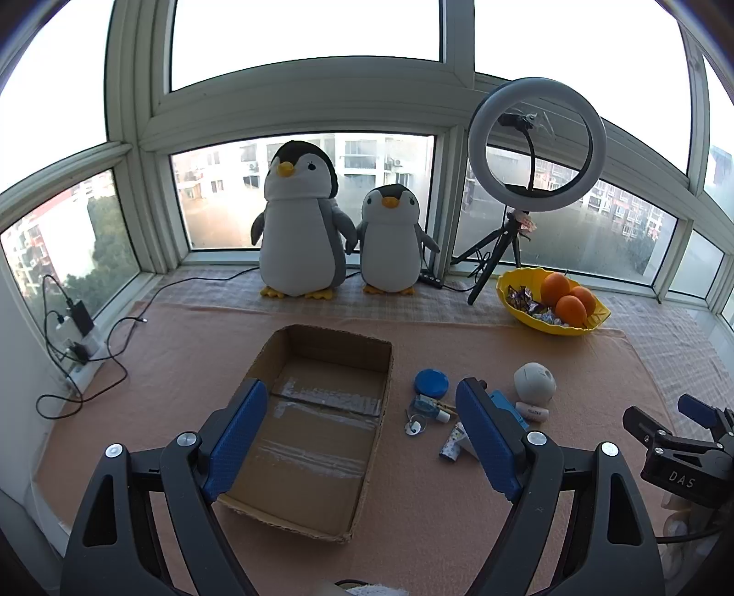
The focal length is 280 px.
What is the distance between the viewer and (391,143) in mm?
500

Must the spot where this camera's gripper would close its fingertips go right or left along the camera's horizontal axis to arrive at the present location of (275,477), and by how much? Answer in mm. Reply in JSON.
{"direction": "left", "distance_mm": 99}

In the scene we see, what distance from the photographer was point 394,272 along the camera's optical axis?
1.764ft

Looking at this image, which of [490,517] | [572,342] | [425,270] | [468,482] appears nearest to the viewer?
[490,517]

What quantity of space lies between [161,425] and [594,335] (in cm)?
82.7

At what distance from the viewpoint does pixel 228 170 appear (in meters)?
0.553

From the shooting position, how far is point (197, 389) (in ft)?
1.201

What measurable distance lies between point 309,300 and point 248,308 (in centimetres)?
12.5

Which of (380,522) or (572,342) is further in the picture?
(572,342)

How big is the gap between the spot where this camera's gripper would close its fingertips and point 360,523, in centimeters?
22.6

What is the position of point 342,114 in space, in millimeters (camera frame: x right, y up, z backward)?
(-33, 342, -422)

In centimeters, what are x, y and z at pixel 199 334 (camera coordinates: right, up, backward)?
(-30.1, -5.5, -46.1)

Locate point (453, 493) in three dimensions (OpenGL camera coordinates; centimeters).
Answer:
(10.7, -21.8, -25.9)

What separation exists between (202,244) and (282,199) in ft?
1.224

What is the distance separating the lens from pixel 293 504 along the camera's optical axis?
0.245m

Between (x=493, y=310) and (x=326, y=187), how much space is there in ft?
1.337

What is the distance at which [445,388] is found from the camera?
372 millimetres

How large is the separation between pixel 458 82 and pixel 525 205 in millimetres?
254

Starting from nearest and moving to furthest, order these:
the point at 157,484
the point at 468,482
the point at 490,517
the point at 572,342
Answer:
the point at 157,484 → the point at 490,517 → the point at 468,482 → the point at 572,342

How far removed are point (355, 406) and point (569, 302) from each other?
0.461 m

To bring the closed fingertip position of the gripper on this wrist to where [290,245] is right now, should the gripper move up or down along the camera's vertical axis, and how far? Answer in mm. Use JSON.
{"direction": "up", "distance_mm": 144}

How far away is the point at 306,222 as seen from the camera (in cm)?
48.3

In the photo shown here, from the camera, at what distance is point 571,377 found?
381 millimetres

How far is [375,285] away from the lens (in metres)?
0.561

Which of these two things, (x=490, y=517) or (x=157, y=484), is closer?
(x=157, y=484)

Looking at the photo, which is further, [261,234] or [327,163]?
[261,234]

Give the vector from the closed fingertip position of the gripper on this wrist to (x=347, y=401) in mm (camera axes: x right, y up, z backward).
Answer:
(-18, -94, -230)
